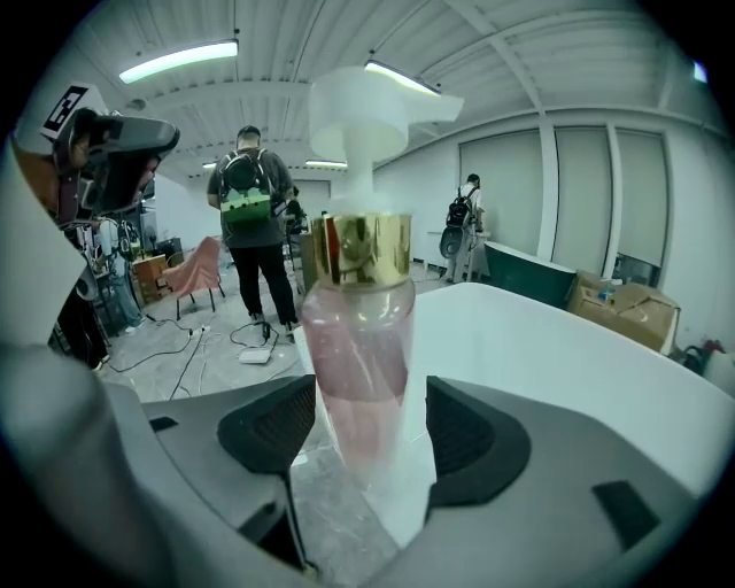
> Estimate how far from the lens the surface at (218,351) is. [cm] Round it.
112 centimeters.
> Is the surface at (497,234) out past 500 centimeters from the camera?
No.
> Please tell me the depth of the surface at (434,182) as seen from the camera. [cm] Round it.
332 centimeters.
> I want to know how far the surface at (476,284) is from the camera. [cm] Round it.
68 centimeters.
> which of the surface at (323,194) and the surface at (248,227) does the camera see from farther away
The surface at (323,194).
> How far is the surface at (276,237) from me, looking through this camera, in cm? Round it.
116 centimeters.
